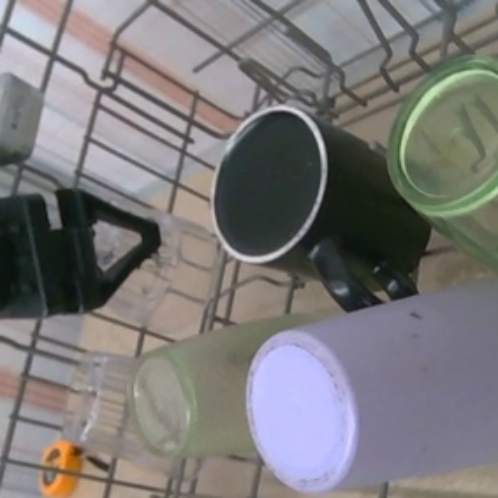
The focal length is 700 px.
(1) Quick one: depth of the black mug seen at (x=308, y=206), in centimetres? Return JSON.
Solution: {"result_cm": 32.1}
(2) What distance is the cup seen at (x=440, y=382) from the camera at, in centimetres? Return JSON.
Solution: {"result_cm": 23.6}
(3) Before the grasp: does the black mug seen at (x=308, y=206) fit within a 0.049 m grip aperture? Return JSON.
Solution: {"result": false}
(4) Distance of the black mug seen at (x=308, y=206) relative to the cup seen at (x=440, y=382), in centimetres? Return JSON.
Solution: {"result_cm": 12.2}
